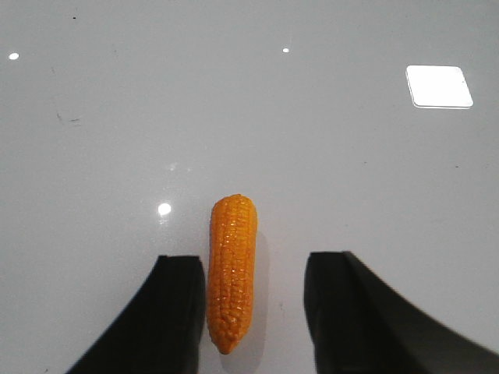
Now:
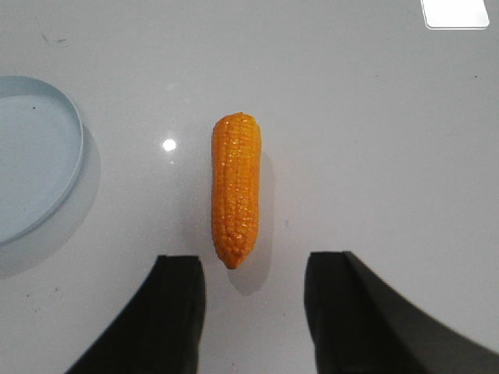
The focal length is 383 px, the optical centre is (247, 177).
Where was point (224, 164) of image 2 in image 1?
[221, 245]
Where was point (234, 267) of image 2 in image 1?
[227, 352]
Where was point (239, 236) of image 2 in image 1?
[233, 319]
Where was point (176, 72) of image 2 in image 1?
[179, 152]
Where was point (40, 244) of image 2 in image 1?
[34, 320]
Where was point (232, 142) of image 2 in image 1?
[230, 223]
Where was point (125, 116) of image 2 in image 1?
[128, 192]
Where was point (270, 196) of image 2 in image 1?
[265, 277]
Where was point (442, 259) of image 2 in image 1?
hidden
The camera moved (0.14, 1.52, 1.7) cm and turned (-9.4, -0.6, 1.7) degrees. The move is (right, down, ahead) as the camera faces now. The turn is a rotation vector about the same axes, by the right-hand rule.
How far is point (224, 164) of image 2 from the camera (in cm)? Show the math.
Same point in image 1: (221, 245)
Lens distortion: small
Without the rotation = (221, 245) rotated by (9.4, 0.6, -1.7) degrees = (226, 182)
Parallax in y = 182 − 164 = 18 px
Pixels from centre = 182 − 177 = 5 px
Depth = (focal length × move down − pixels from centre × move ahead) ÷ parallax = (383 × 1.52 − 5 × 1.7) ÷ 18 = (582.16 − 8.5) ÷ 18 = 573.66 ÷ 18 = 31.9 cm
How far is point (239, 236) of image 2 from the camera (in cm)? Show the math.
Same point in image 1: (233, 319)
Lens distortion: small
Without the rotation = (233, 319) rotated by (9.4, 0.6, -1.7) degrees = (241, 251)
Parallax in y = 251 − 236 = 15 px
Pixels from centre = 251 − 177 = 74 px
Depth = (focal length × move down − pixels from centre × move ahead) ÷ parallax = (383 × 1.52 − 74 × 1.7) ÷ 15 = (582.16 − 125.8) ÷ 15 = 456.36 ÷ 15 = 30.4 cm
